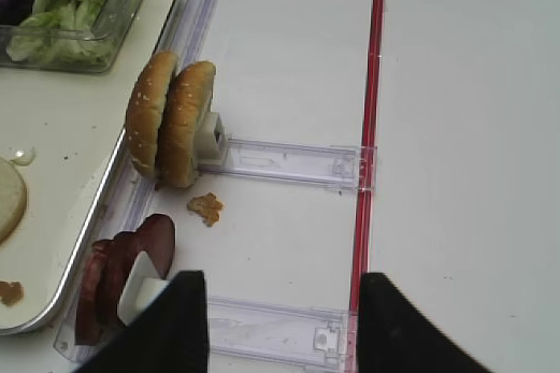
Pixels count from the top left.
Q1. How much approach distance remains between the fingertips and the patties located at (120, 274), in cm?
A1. roughly 16cm

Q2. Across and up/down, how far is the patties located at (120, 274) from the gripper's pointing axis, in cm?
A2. 9cm left, then 9cm down

